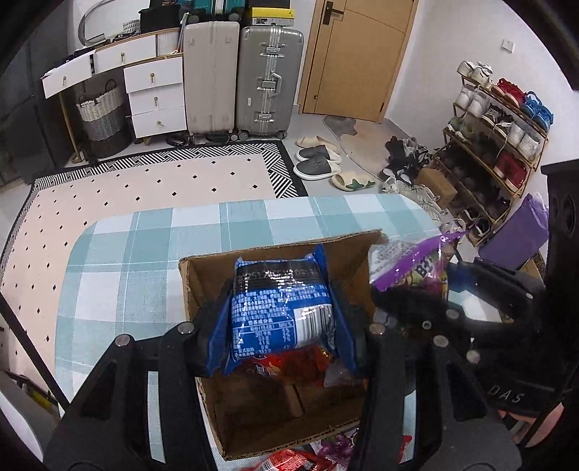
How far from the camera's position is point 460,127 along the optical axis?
130.5cm

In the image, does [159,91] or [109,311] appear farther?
[159,91]

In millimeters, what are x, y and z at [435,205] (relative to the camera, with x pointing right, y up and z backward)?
(1120, 169, -1362)

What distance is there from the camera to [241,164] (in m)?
1.515

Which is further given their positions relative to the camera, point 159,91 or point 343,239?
point 159,91

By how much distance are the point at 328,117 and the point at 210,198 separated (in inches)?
77.09

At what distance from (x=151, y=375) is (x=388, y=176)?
74.99 inches

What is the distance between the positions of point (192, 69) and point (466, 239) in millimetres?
2404

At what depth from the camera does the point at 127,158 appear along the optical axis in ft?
4.701

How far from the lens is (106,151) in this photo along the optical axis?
135.2 centimetres

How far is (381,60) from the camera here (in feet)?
6.697

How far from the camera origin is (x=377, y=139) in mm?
2285

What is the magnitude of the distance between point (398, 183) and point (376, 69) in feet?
5.866

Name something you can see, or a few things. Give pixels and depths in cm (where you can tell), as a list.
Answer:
- open cardboard box [203,286]: 22.0 cm
- red packet [286,366]
- blue snack packet [279,312]: 10.1 cm
- checked tablecloth [119,261]: 30.1 cm

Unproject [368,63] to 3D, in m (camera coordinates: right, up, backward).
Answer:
(1.062, 2.054, -2.079)

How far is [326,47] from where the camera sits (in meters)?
1.860

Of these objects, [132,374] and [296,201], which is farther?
[296,201]

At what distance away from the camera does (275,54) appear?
4.026 ft
